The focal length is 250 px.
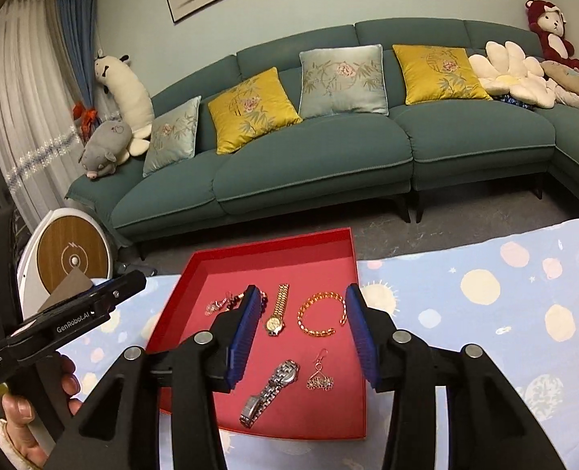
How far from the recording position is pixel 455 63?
0.745 meters

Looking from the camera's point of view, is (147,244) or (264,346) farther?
(147,244)

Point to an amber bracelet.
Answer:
[322, 313]

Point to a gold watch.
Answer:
[277, 310]

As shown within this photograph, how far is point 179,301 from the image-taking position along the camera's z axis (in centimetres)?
31.1

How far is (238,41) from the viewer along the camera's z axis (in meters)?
1.156

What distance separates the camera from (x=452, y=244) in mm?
744

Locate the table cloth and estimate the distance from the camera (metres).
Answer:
(504,326), 0.169 metres

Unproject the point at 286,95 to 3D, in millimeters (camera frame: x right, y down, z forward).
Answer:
(-22, -685, 1088)

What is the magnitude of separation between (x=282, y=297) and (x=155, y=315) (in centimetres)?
21.8

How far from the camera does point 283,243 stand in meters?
0.328

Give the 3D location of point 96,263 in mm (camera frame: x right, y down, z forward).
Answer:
(-1008, 160, 1008)

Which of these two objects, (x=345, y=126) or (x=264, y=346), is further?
(x=345, y=126)

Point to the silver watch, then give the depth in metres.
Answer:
[269, 391], 0.208 metres

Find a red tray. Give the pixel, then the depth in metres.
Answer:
(342, 407), 0.180 metres

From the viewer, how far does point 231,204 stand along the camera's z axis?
87.7cm

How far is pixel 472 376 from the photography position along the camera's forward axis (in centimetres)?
5.2

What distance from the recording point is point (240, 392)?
0.218 meters

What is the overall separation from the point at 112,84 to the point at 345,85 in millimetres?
1680

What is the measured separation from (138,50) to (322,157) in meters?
1.730

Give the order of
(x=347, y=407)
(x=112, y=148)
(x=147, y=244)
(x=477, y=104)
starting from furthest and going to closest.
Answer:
(x=147, y=244)
(x=112, y=148)
(x=477, y=104)
(x=347, y=407)

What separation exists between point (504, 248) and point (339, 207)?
0.911 m
